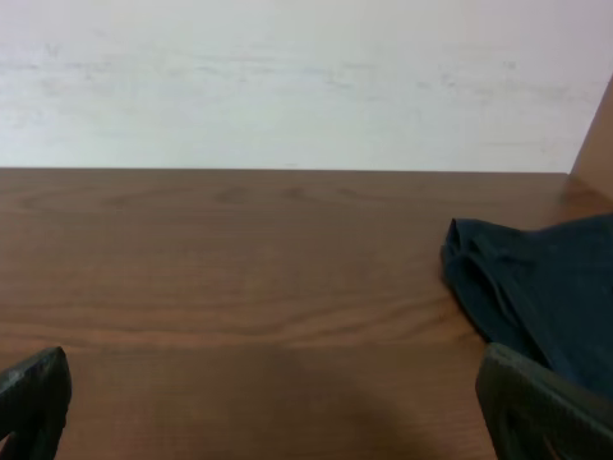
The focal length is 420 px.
The scene depth at pixel 184,42 is 51.2cm.
The segment joining pixel 173,262 and pixel 339,180 has a length of 28.7cm.
Between pixel 193,134 and pixel 262,364, the nearer to the camera turns out to be pixel 262,364.
When pixel 173,262 and pixel 340,159 are compared by camera distance, the farther is pixel 340,159.
The camera is separated from pixel 534,262 by 39.9cm.
Pixel 339,180 is at a depth of 60.1cm.
The vector from pixel 193,134 to pixel 262,364 has a length of 37.4cm.
